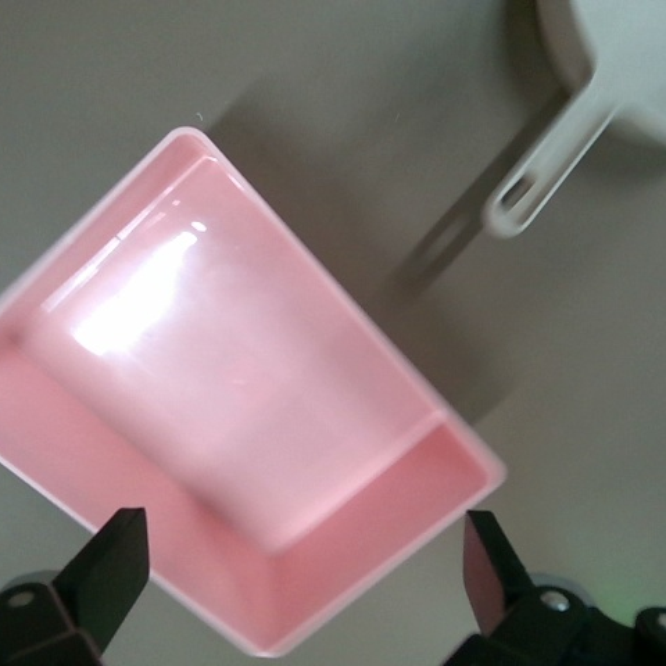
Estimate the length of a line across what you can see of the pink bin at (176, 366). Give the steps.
Actual size ≈ 32.3 cm
Edges: (47, 251), (364, 589)
Size in pixels = √((364 − 47)² + (589 − 251)²) = 463 px
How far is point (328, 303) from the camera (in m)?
0.440
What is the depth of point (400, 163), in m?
0.417
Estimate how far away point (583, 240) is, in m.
0.454
